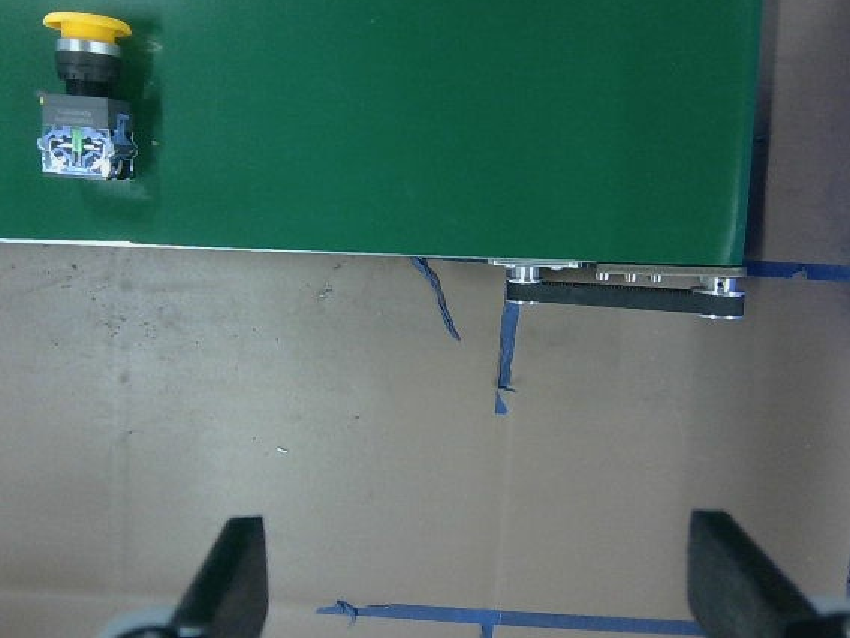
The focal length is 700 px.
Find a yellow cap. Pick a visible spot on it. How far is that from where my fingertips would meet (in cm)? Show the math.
Where the fingertips would meet: pixel (473, 529), depth ≈ 16.0 cm
Yellow cap: pixel (92, 27), depth ≈ 34.4 cm
Ahead = object depth - fingertip depth = 34.4 - 16.0 = 18.4 cm
Right of the fingertips ≈ -17.5 cm
Down from the fingertips ≈ -18.2 cm
Total distance = sqrt(ahead^2 + right^2 + down^2) = sqrt(18.4^2 + (-17.5)^2 + (-18.2)^2) = 31.2 cm
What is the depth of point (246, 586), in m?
0.130
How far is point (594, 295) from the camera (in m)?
0.382
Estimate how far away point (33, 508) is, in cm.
45.9
